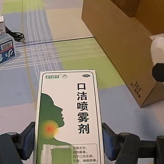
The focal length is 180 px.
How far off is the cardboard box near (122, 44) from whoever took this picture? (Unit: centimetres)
35.6 centimetres
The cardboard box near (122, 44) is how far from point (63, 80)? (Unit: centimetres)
23.2 centimetres
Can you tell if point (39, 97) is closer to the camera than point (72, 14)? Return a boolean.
true
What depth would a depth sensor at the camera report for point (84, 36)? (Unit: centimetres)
47.5 centimetres
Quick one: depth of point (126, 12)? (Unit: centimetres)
56.6 centimetres
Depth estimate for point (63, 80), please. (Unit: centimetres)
16.2 centimetres
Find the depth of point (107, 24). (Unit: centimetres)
39.1 centimetres
